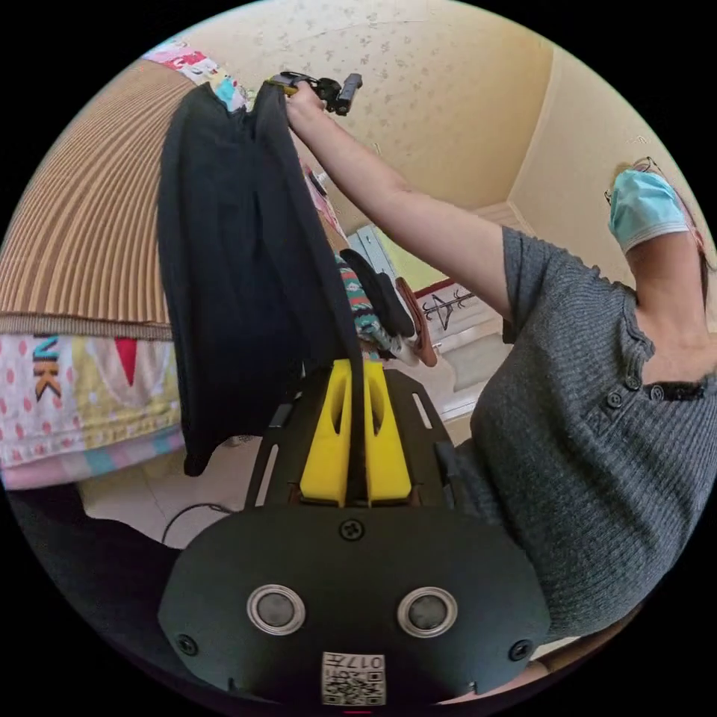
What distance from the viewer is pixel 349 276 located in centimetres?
80.1

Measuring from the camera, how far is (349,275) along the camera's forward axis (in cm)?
80.1
